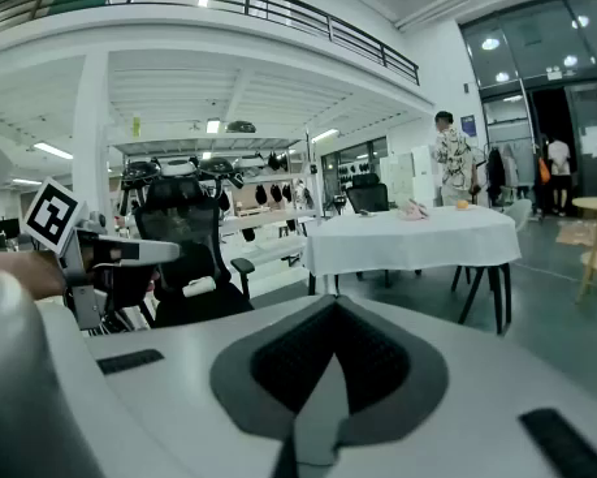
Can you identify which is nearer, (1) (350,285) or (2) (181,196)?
(2) (181,196)

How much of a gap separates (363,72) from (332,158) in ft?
11.051

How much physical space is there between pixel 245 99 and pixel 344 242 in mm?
2979

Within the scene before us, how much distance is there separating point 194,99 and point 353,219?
299.1 cm

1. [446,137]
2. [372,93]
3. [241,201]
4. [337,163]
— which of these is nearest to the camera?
[446,137]

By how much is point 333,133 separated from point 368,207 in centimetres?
276.6

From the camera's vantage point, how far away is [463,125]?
254.7cm

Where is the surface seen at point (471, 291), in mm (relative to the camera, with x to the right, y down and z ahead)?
(993, 357, 891)

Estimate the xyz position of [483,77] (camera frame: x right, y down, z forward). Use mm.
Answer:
(3498, -3033, 1918)

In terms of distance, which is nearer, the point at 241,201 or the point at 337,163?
the point at 337,163

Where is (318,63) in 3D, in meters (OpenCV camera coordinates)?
(0.146, -2.013, 1.713)

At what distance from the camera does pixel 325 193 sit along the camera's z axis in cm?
557.3

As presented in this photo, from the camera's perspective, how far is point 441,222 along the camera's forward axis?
86.2 cm

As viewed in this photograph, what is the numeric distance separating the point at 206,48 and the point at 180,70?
2.578ft

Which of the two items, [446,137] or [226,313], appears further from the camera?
[446,137]

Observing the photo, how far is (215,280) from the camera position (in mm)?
1243

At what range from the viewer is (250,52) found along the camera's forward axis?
4.642 ft

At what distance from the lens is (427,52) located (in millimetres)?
2500

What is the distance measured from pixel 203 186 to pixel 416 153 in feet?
13.165

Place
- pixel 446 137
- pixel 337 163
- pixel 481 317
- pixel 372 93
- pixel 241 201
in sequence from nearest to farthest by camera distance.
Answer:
pixel 481 317 < pixel 446 137 < pixel 372 93 < pixel 337 163 < pixel 241 201

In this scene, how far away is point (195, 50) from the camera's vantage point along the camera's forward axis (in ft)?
4.001

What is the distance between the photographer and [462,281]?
1397 millimetres

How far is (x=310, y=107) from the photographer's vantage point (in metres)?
3.230
